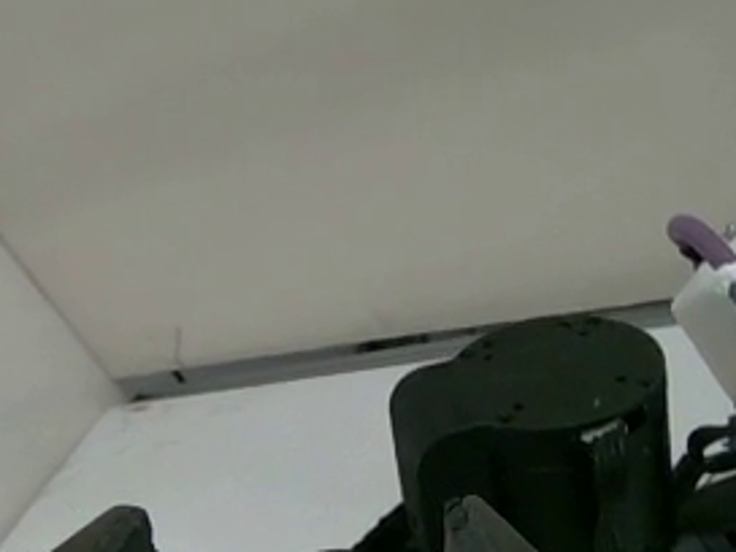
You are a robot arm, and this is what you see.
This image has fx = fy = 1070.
- the point at column 133, row 466 compared to the point at column 618, row 106, nearer: the point at column 618, row 106
- the point at column 558, row 309 observed depth: 0.86 metres
- the point at column 82, row 55 depth value: 0.87 metres
- estimated depth of the point at column 561, row 166: 0.77 metres
- spatial distance the point at column 412, row 504 to the point at column 561, row 166: 0.53 metres
- the point at column 412, row 504 depth from viewpoint: 0.28 metres
- distance between the point at column 133, row 466 and the point at column 618, row 106: 0.53 metres
